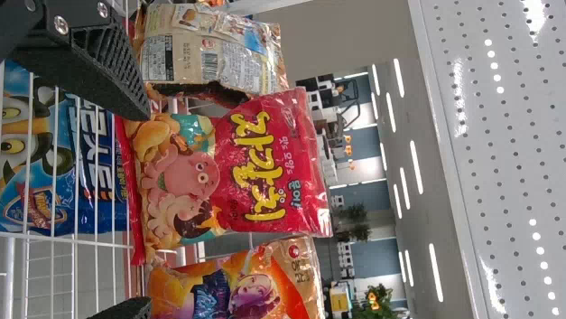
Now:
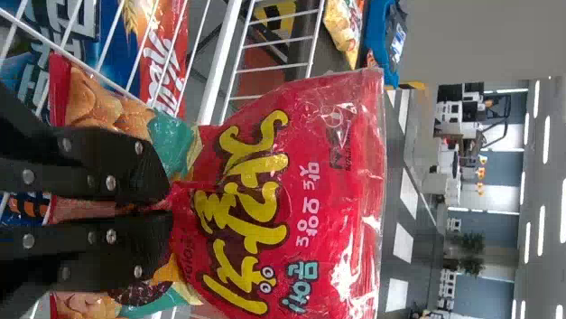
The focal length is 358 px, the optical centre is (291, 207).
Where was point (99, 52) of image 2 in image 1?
hidden
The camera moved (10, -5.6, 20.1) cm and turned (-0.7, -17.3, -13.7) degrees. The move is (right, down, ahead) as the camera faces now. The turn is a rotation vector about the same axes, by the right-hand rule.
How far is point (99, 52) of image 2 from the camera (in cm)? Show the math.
In image 1: hidden, so can't triangulate
Estimated depth ~ 26.4 cm
